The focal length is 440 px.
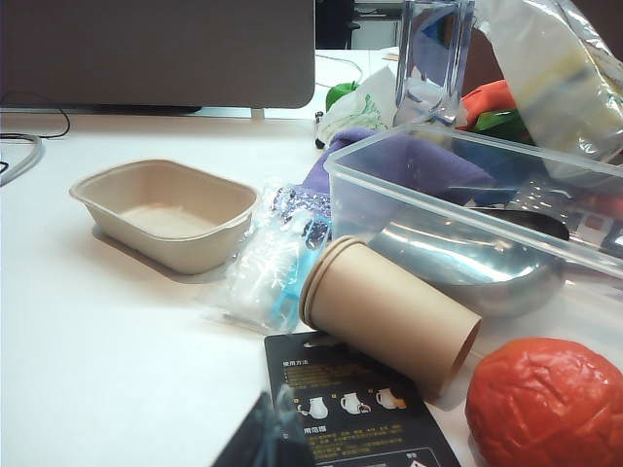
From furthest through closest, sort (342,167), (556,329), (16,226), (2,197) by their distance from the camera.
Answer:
(2,197) > (16,226) > (342,167) > (556,329)

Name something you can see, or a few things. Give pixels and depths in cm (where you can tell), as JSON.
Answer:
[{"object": "beige paper tray", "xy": [165, 212], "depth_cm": 48.3}, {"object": "tan paper cup", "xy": [388, 316], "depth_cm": 26.5}, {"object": "transparent plastic box", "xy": [388, 194]}, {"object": "metal ice scoop", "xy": [466, 257], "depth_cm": 27.7}]

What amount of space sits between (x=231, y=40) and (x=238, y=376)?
59.0 cm

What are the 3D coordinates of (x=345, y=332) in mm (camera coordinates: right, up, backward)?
(16, -63, -283)

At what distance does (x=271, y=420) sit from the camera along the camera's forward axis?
0.257 metres

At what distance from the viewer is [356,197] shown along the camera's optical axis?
0.323 metres

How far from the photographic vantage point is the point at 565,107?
37.4cm

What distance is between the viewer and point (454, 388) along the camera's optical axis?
0.923 feet

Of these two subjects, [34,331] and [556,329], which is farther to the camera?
[34,331]

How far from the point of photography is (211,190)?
1.494 feet

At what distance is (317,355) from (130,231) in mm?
197

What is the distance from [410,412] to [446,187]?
0.230m

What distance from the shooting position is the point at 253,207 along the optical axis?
1.281 ft

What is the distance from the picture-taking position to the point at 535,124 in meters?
0.400

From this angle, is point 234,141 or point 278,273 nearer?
point 278,273

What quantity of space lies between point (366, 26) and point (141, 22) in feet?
8.865

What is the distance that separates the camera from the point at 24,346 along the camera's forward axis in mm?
315

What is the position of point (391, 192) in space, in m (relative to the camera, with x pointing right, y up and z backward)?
(0.048, 0.028, -0.291)
